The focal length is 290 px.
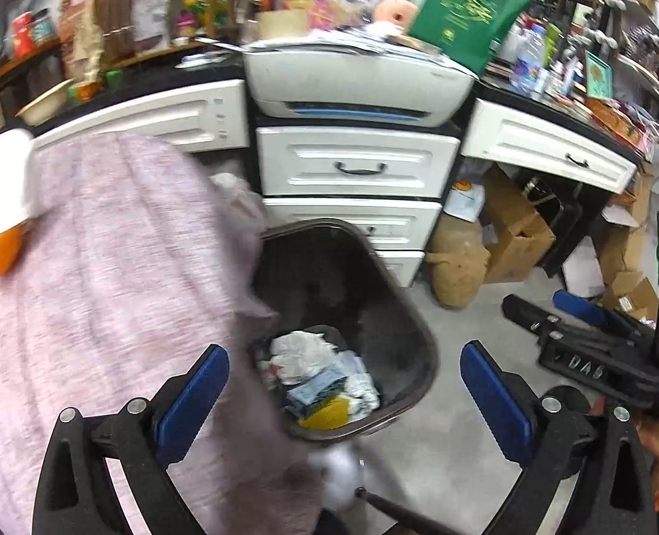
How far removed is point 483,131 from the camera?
52.9cm

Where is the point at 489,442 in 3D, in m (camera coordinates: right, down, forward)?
(0.485, 0.546, 0.673)

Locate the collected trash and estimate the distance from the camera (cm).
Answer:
(319,381), 49.5 cm

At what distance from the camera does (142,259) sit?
0.17 meters

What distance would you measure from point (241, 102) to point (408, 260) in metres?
0.62

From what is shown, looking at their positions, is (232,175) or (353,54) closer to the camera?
(353,54)

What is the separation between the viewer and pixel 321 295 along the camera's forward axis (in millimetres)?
567

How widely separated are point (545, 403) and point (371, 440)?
2.550 feet

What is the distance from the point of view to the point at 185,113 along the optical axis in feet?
1.53

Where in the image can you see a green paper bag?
(466, 4)

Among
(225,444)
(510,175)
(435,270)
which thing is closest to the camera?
(225,444)

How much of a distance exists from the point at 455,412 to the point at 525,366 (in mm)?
341

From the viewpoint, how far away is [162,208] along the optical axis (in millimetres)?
208

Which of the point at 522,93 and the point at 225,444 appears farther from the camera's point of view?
the point at 522,93

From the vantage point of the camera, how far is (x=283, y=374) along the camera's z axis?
55.4 centimetres

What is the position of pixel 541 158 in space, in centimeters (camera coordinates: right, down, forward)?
(55.2, -28.8, 57.2)

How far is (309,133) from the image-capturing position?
536 mm

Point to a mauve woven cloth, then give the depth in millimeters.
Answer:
[98, 287], 157 millimeters

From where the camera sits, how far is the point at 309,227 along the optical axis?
44.2cm

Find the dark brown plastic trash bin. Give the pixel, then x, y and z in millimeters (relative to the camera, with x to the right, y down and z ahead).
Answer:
(343,324), at (29, 117, 593)

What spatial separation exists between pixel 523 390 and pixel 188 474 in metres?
0.14
